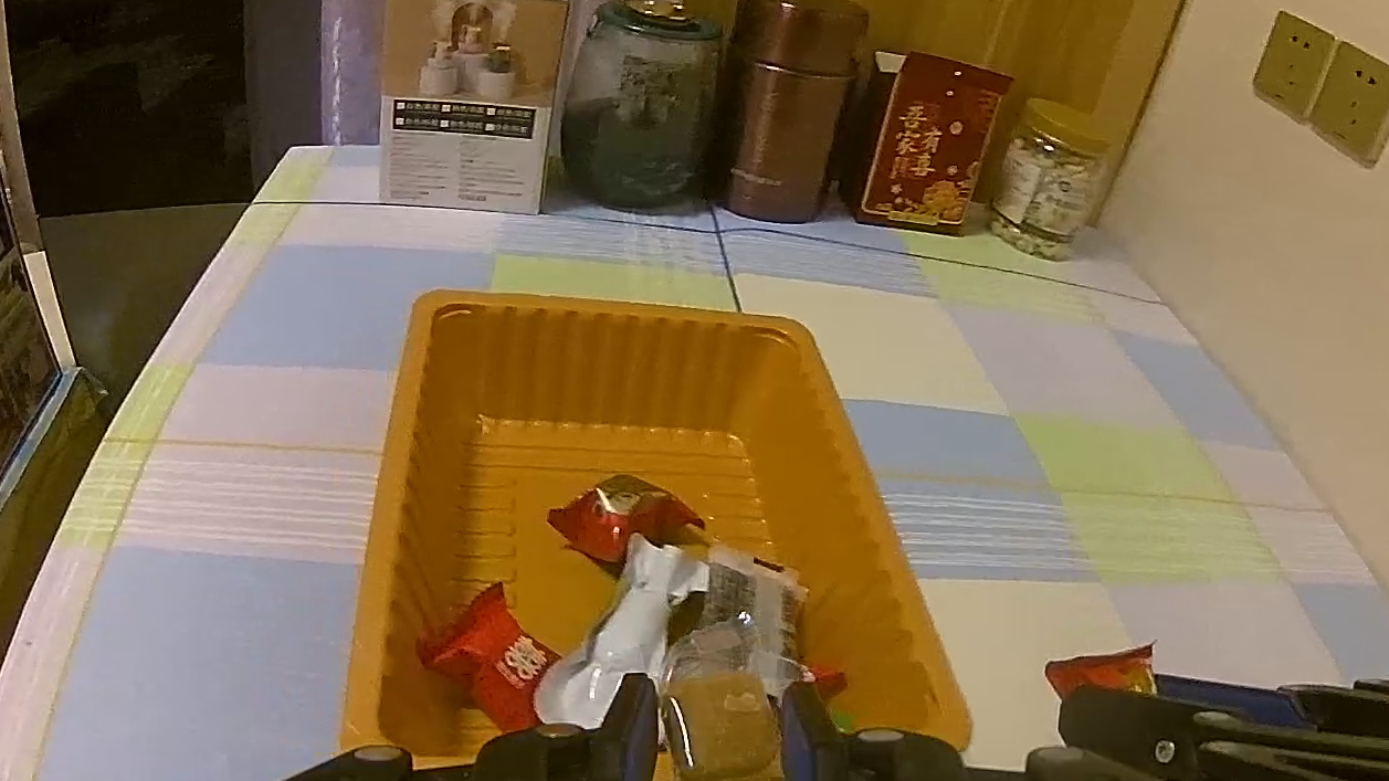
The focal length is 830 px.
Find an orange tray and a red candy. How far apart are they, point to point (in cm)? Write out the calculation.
Orange tray: pixel (521, 403), depth: about 43.6 cm
Red candy: pixel (619, 508), depth: about 36.3 cm
Gap across the image: about 8.4 cm
Depth gap = 43.6 - 36.3 = 7.3 cm
Total distance = sqrt(gap across the image^2 + depth gap^2) = sqrt(8.4^2 + 7.3^2) = 11.1 cm
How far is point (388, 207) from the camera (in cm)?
58.8
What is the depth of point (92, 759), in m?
0.249
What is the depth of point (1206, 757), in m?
0.134
